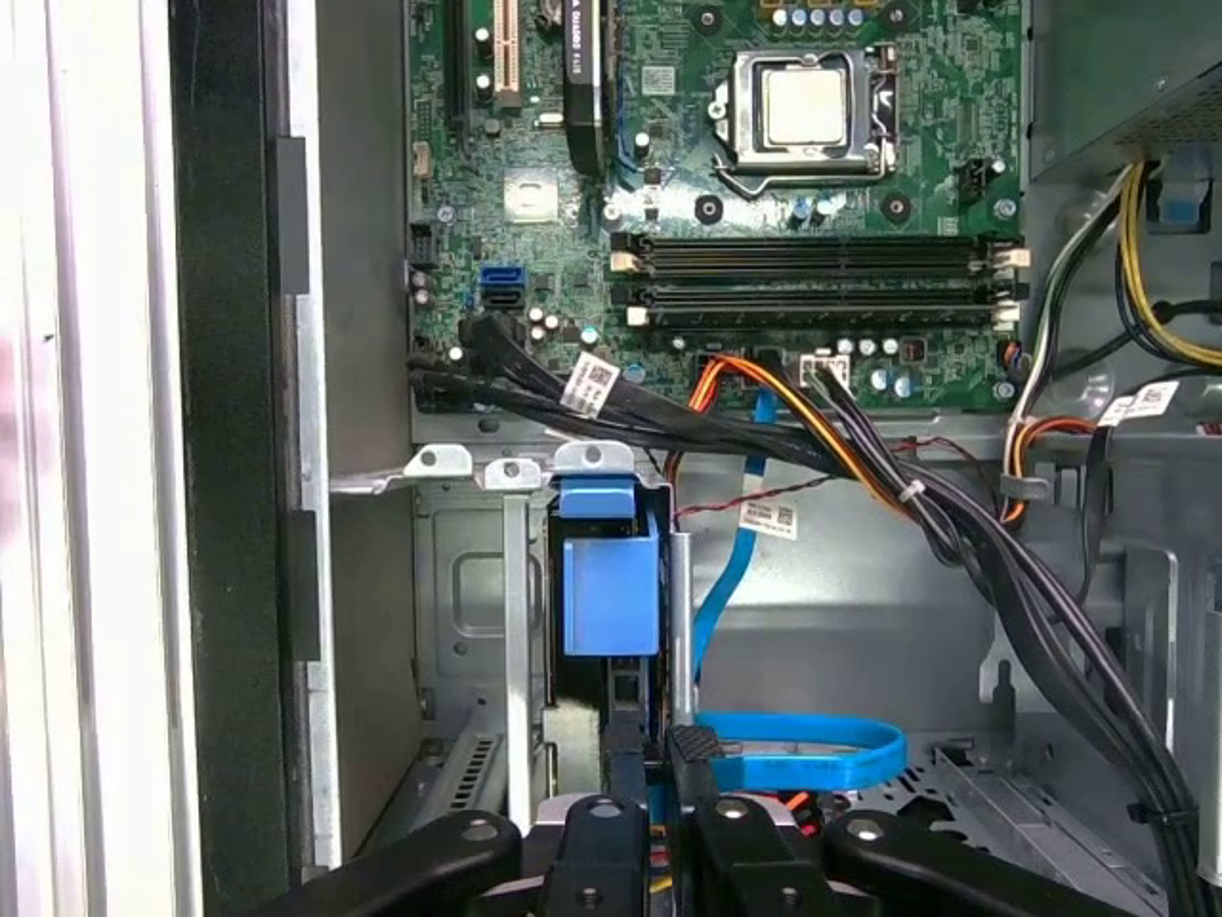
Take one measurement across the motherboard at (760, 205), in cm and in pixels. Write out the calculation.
True size ≈ 24.5 cm
Opposite edges: (409, 205), (1020, 205)
Size in pixels = 1020 − 409 = 611 px
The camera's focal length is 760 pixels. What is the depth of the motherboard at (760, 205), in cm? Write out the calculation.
Distance = focal length × true size / size in pixels = 760 × 24.5 / 611 = 30.5 cm
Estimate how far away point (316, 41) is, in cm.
15.5
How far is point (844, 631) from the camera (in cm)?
32.9
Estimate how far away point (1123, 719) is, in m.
0.21
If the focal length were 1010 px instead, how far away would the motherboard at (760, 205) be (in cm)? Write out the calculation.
Distance = focal length × true size / size in pixels = 1010 × 24.5 / 611 = 40.5 cm
